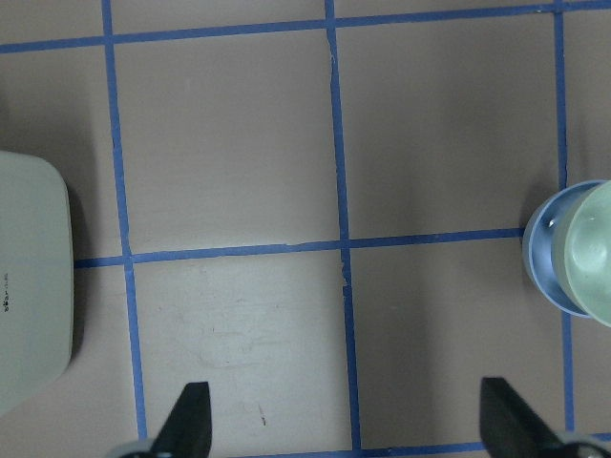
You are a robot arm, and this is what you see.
Euclidean distance pixel (118, 329) to pixel (187, 421) (millimetres): 413
pixel (442, 73) to pixel (566, 247) dist (millimetres): 213
pixel (566, 247) range from camera (millimetres): 408
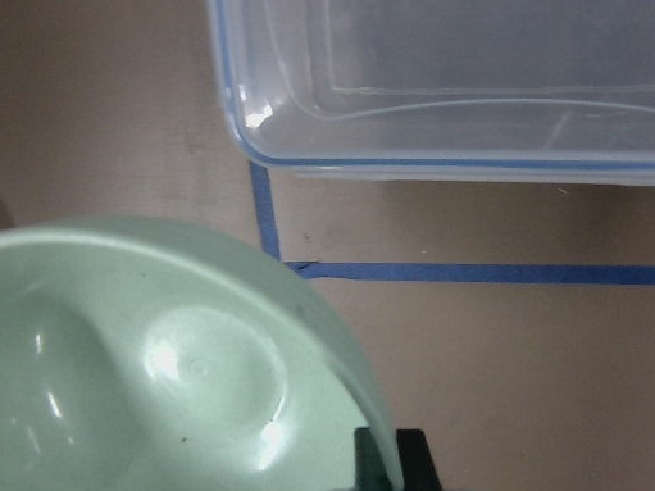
Euclidean distance pixel (257, 404) to pixel (636, 399) (millimetres): 211
pixel (555, 198) to pixel (568, 86) dist (millimetres): 51
pixel (257, 404) range from camera (millimetres): 200
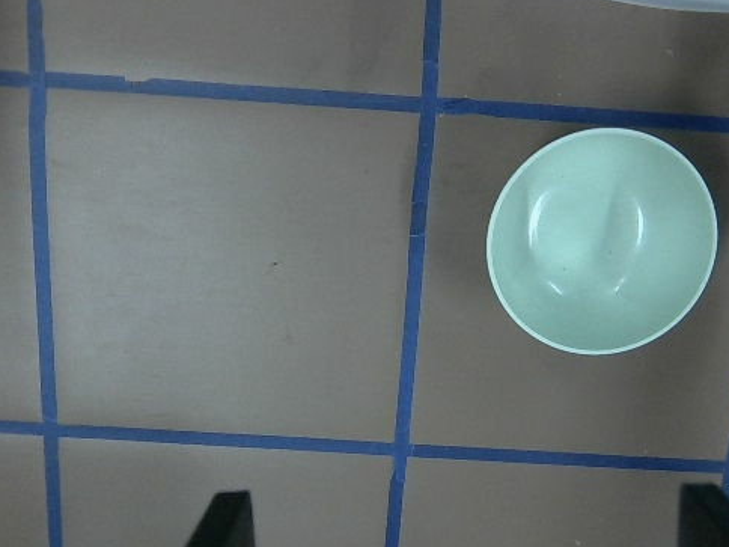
Euclidean distance pixel (564, 241) to pixel (446, 130) (millimetres): 107
pixel (485, 58) to pixel (671, 458) dist (millimetres): 311
pixel (671, 458) range from camera (millimetres): 490
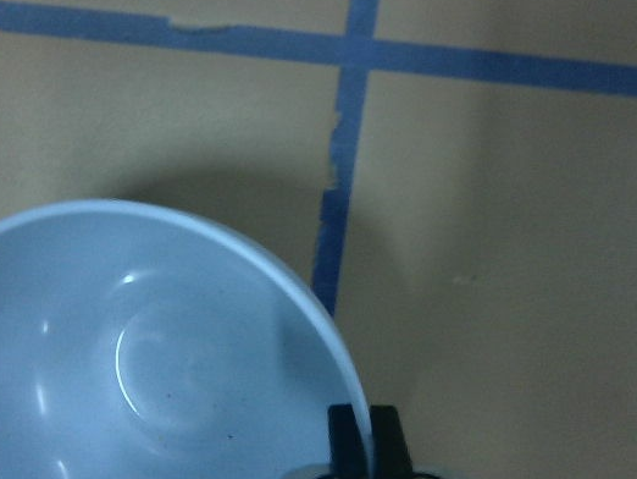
Euclidean distance pixel (424, 451) to pixel (117, 427) (millimetres): 112
pixel (353, 176) to pixel (365, 237) dist (millimetres): 22
pixel (77, 253) range from camera (millimetres): 172
